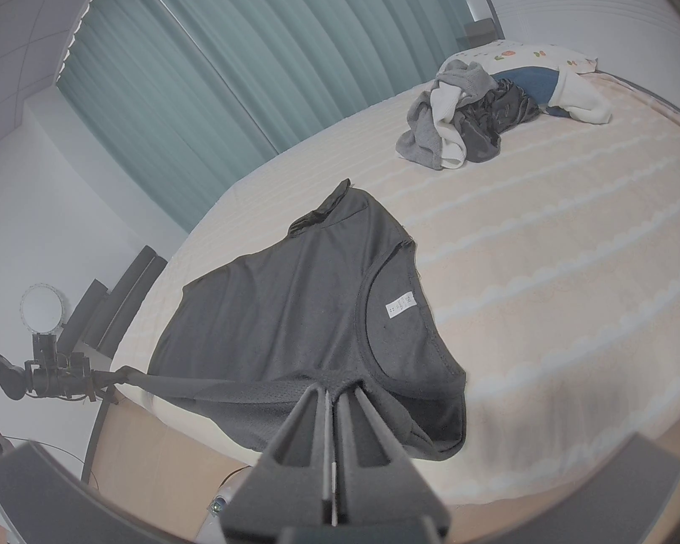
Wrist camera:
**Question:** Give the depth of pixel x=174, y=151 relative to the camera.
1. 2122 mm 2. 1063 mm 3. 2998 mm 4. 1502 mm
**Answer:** 4

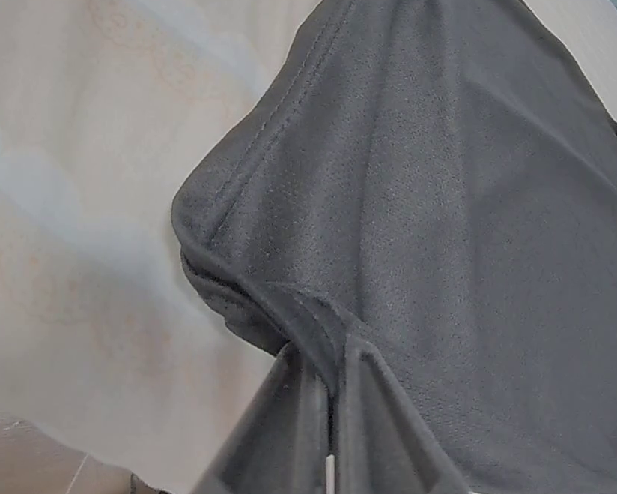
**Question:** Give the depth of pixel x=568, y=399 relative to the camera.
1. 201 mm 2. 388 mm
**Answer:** 1

